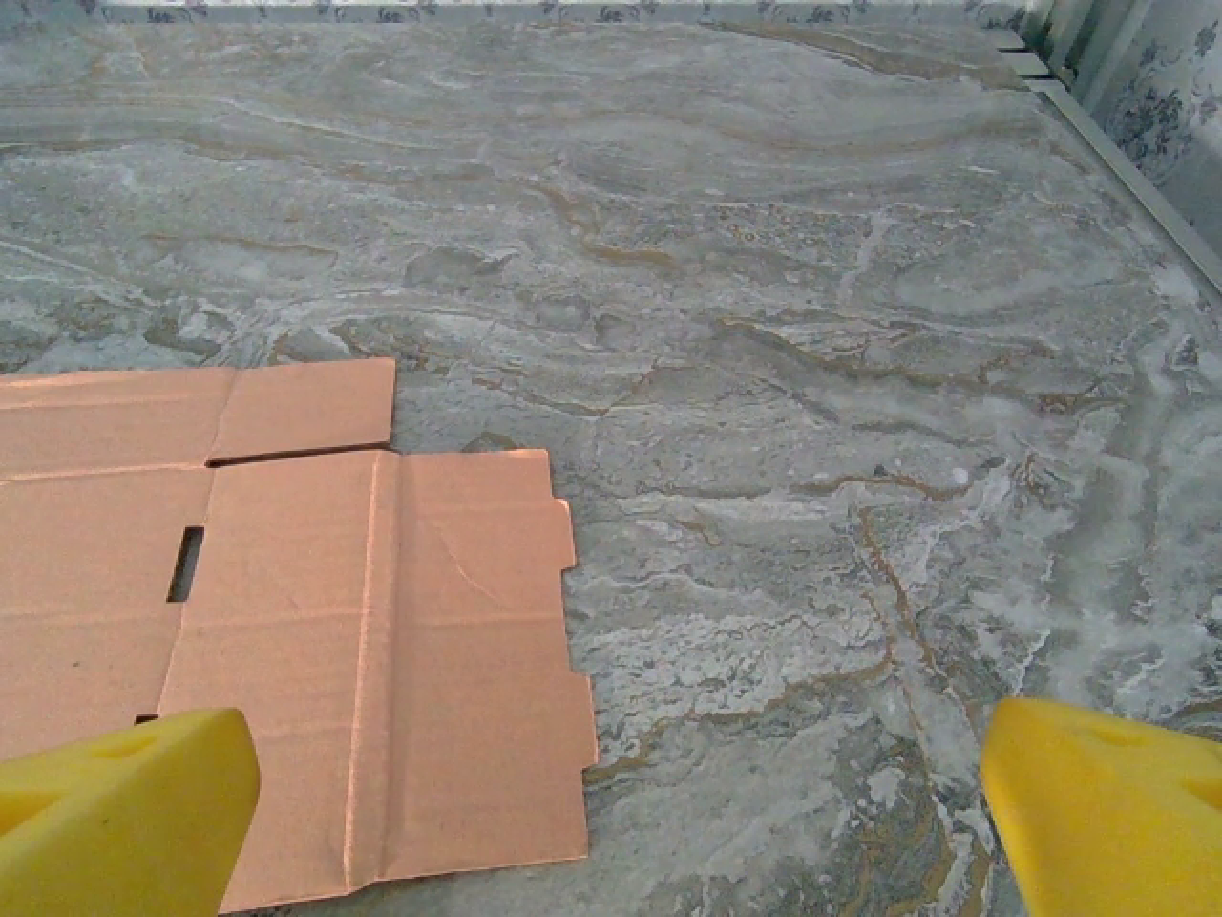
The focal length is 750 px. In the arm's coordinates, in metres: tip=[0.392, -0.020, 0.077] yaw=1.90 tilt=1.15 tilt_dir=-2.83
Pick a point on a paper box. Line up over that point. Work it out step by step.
Paper box: at (218, 539)
Going straight down, the gripper lands at: (614, 856)
Offset right in the picture: about -0.094 m
Offset up in the picture: about 0.068 m
Picture right, in the arm's axes = (cos(yaw), sin(yaw)) = (cos(1.90), sin(1.90)) = (-0.323, 0.946)
Picture up, in the arm's axes = (-sin(yaw), cos(yaw)) = (-0.946, -0.323)
Move = offset right * picture right + offset up * picture up = -0.094 * (-0.323, 0.946) + 0.068 * (-0.946, -0.323) = (-0.034, -0.111) m
Goal = tip + move = (0.392, -0.020) + (-0.034, -0.111) = (0.358, -0.131) m
Length of the move = sqrt((-0.034)^2 + (-0.111)^2) = 0.116 m
Lined up before the move (within 0.02 m)? 0.116 >= 0.02, so no
